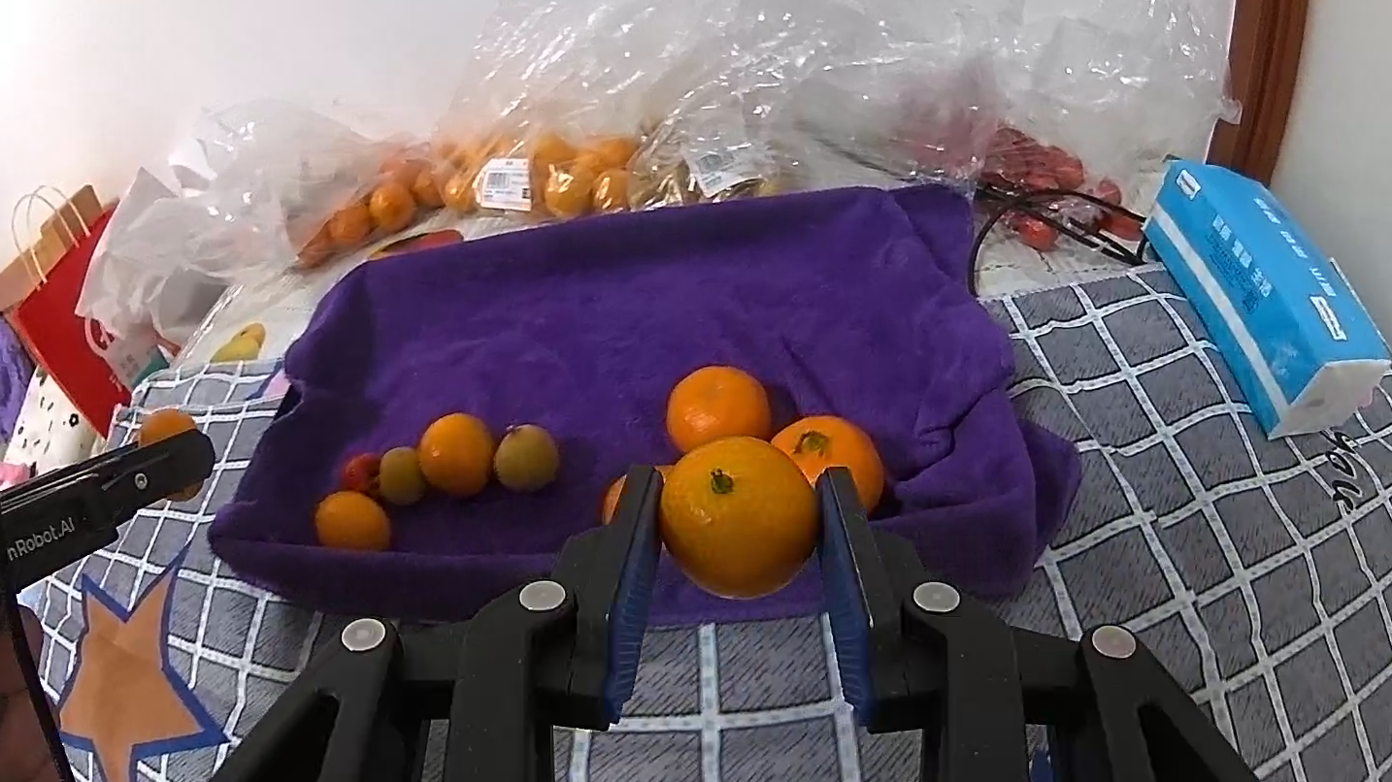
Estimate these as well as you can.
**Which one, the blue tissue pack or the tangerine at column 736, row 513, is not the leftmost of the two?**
the blue tissue pack

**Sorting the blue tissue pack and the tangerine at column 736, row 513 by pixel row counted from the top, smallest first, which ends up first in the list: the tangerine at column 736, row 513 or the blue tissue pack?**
the blue tissue pack

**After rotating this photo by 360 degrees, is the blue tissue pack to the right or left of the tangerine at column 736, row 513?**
right

